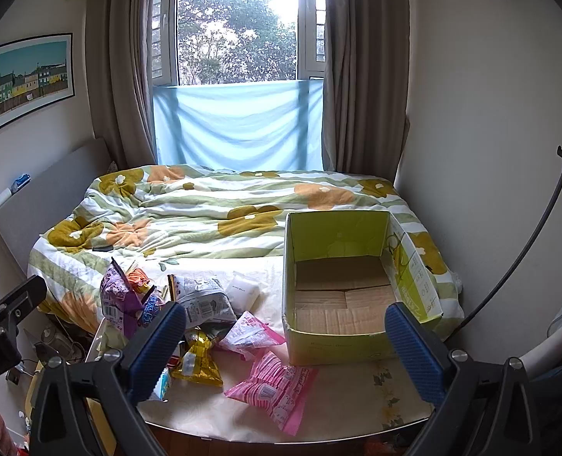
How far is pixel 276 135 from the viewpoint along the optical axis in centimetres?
160.7

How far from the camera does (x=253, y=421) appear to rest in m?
0.28

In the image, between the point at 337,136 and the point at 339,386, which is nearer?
the point at 339,386

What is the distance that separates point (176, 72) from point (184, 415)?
184.8cm

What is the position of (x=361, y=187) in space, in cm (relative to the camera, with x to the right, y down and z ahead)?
(46.5, -24.0, 130.5)

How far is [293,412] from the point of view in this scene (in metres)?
0.26

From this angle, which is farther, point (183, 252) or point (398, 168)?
point (398, 168)

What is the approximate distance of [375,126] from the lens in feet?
4.55

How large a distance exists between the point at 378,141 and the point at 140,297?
1.57 meters

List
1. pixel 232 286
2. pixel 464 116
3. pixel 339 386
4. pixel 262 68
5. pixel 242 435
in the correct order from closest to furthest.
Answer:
pixel 242 435
pixel 339 386
pixel 232 286
pixel 464 116
pixel 262 68

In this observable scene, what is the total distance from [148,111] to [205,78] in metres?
0.46

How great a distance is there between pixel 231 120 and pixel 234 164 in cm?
33.7

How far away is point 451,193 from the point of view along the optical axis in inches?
35.81

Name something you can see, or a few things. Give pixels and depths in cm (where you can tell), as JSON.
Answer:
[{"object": "empty green cardboard box", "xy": [340, 283], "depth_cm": 52.0}, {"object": "black curved stand", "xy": [526, 246]}, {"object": "pink striped bag", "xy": [276, 389], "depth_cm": 27.8}]

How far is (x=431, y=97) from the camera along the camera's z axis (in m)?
0.94

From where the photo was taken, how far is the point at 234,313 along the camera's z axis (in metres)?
0.44

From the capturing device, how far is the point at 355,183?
1.35 meters

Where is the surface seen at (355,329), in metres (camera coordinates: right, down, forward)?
(0.145, 0.197, 0.415)
